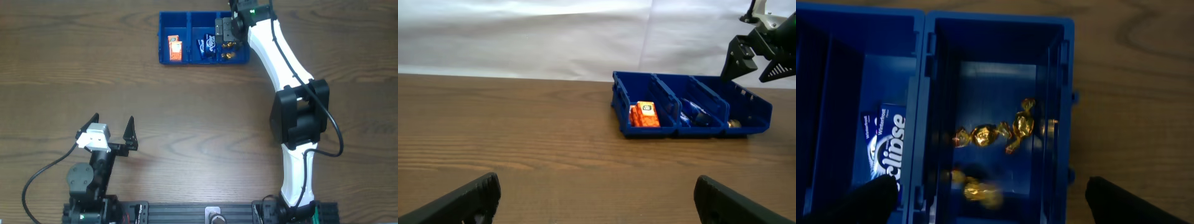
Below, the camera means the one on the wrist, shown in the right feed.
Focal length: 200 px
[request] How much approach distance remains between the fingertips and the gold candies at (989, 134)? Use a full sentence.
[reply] The forward offset of the gold candies at (989, 134) from the gripper's fingertips along the tool axis is 0.092 m.
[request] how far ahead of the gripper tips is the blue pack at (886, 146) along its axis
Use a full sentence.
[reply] Counting only the direction the gripper points, the blue pack at (886, 146) is ahead of the jaw tips by 0.054 m.
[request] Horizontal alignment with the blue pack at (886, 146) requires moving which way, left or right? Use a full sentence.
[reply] The lateral correction needed for the blue pack at (886, 146) is to the left.
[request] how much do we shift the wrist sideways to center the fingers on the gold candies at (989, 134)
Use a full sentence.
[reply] The left-right offset of the gold candies at (989, 134) with respect to the end effector is 0.006 m to the left.
